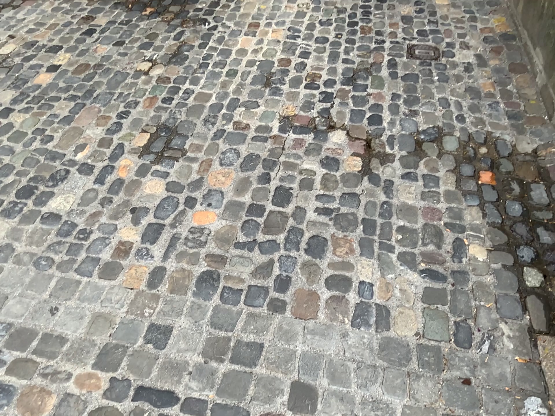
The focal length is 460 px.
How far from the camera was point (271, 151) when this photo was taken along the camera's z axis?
2252 millimetres

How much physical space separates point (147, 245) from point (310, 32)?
1.97 m

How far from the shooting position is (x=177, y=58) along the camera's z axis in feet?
9.52

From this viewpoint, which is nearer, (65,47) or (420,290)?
(420,290)

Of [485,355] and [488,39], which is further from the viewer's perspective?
[488,39]

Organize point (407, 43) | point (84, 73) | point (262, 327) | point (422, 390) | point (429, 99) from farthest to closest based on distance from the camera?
1. point (407, 43)
2. point (84, 73)
3. point (429, 99)
4. point (262, 327)
5. point (422, 390)

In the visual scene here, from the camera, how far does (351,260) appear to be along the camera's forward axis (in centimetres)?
179

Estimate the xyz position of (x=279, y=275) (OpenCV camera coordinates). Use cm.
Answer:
(3, 25, 175)

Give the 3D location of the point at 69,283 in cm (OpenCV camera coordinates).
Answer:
(-77, 28, 174)

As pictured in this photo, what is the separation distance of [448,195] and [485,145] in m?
0.44

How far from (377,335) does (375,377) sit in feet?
0.49

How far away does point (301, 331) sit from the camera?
1.59 meters

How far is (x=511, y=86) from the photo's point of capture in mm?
2553

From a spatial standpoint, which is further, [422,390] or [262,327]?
[262,327]

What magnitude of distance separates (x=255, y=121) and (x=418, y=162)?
85cm

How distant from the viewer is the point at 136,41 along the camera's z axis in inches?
121

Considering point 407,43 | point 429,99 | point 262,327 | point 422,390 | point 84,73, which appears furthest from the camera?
point 407,43

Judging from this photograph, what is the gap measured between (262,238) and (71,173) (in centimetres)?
99

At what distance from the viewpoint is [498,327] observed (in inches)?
62.1

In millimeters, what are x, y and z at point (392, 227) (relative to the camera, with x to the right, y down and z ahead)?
(495, 79, 1902)

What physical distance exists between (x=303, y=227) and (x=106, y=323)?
0.84 m

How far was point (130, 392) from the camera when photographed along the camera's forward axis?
1430 mm

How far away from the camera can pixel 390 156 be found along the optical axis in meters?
2.22
